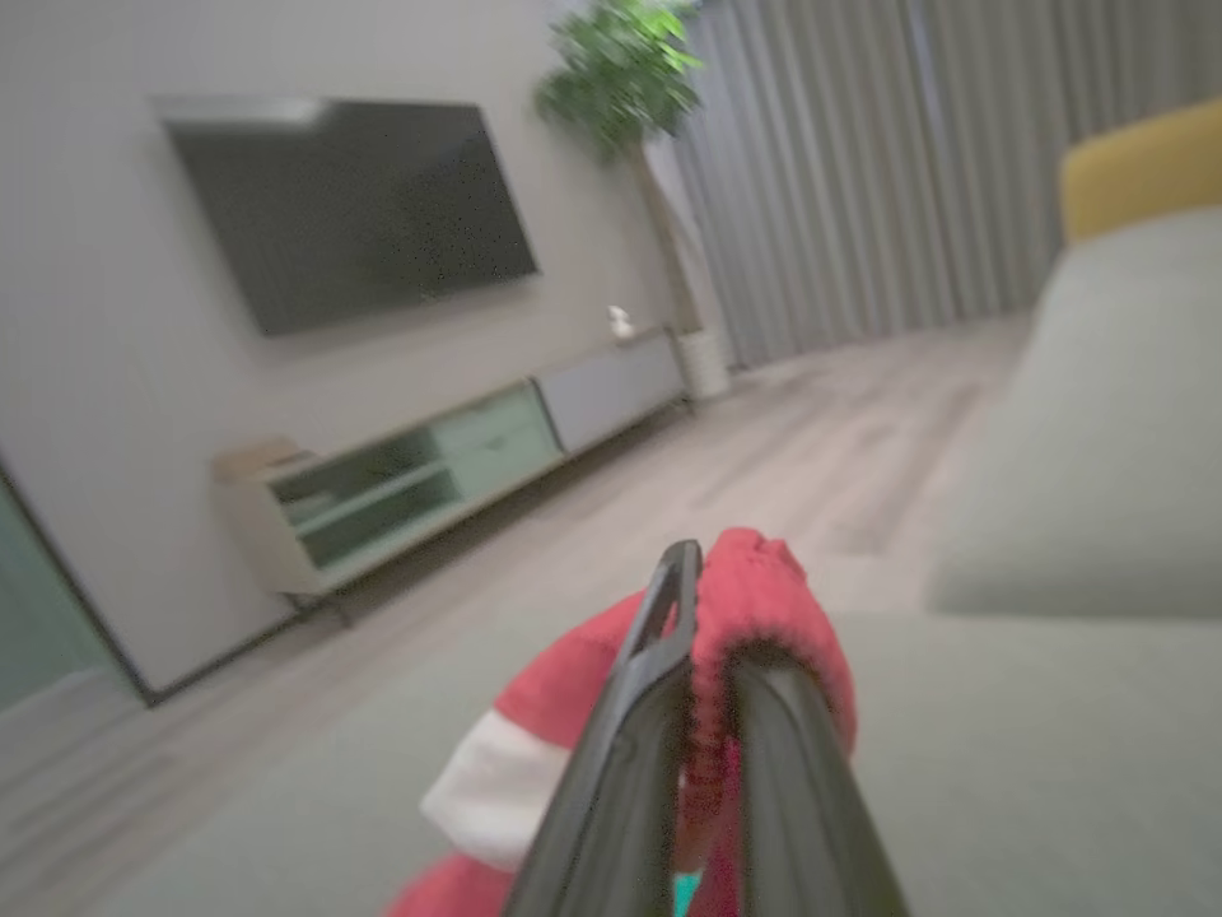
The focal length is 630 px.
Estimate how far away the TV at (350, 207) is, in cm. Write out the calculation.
Physical span ≈ 71.8 cm
Edge pixels: (325, 99), (374, 310)
Apparent span = √((374 - 325)² + (310 - 99)²) = 217 px
Depth = focal length × physical span / apparent span = 630 × 71.8 / 217 = 208.5 cm
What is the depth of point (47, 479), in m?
1.541
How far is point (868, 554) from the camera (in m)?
1.292
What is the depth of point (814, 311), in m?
3.816
